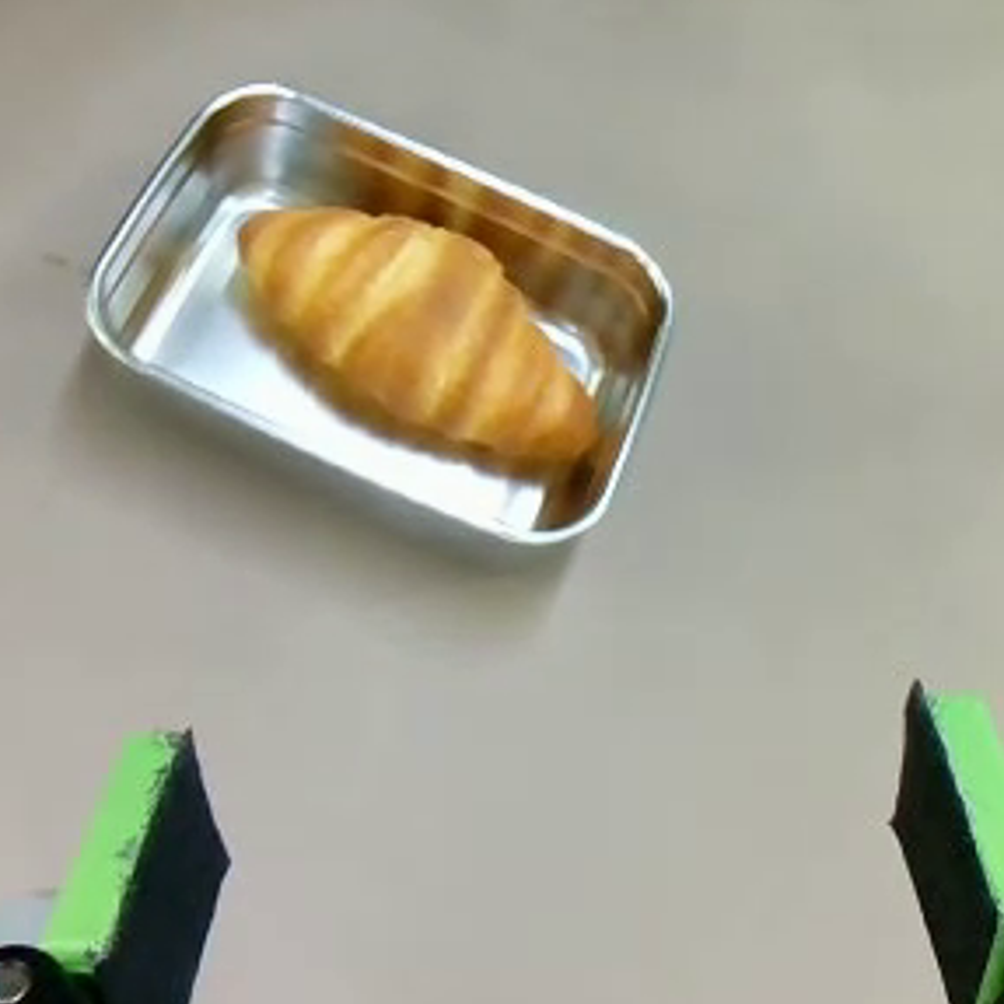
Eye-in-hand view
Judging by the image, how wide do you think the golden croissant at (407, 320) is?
Around 7.3 centimetres
